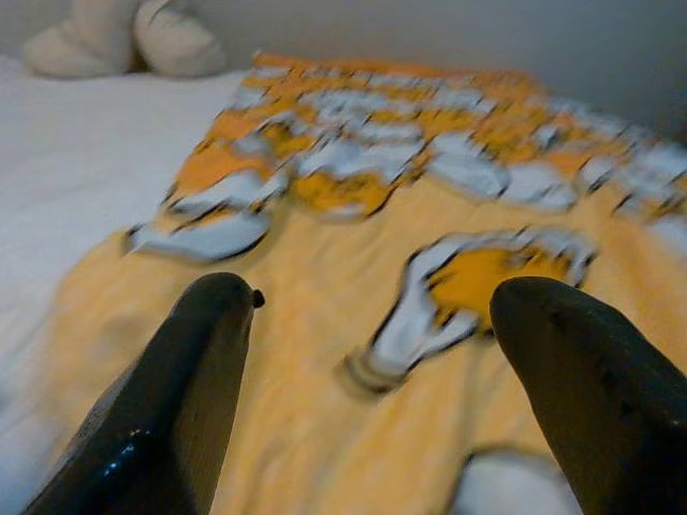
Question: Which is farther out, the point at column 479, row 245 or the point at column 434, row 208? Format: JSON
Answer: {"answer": "point at column 434, row 208"}

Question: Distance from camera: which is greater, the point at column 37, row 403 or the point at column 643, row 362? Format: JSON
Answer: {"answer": "point at column 37, row 403"}

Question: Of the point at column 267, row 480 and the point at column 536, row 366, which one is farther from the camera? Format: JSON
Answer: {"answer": "point at column 267, row 480"}

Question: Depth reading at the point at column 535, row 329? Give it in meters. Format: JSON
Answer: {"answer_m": 0.087}

